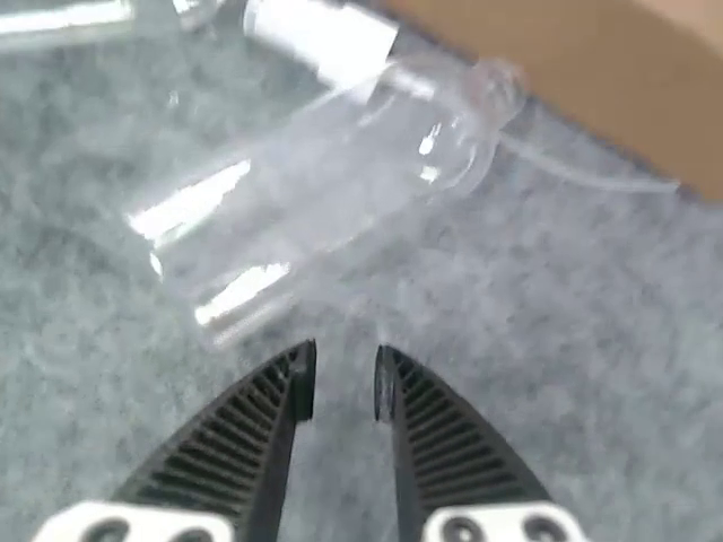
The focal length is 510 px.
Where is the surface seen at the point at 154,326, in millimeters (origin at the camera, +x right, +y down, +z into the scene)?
(-61, 15, 144)

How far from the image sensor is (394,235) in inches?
6.20

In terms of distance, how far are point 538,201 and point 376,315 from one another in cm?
6.5

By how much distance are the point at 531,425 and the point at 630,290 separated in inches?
2.16

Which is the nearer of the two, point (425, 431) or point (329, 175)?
point (425, 431)

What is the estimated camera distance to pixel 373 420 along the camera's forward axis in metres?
0.146

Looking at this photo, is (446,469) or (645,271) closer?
(446,469)

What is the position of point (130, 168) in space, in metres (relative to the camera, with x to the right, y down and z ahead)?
(-0.072, -0.031, 0.151)

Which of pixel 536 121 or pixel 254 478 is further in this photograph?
pixel 536 121

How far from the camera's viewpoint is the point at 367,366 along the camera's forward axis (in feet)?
0.489

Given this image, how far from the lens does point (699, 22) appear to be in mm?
131

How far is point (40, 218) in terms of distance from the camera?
145 millimetres

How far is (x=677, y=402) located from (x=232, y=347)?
0.137m

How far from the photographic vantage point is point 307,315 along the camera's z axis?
14.9 centimetres

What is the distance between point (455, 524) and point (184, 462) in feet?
0.152

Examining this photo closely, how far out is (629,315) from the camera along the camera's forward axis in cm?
16.3

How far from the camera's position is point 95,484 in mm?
135

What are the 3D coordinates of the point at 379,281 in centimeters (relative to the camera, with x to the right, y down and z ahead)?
(0.2, 0.3, 15.4)

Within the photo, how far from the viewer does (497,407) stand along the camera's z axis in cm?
15.2

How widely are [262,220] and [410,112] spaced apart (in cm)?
6.0

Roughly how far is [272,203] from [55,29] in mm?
86
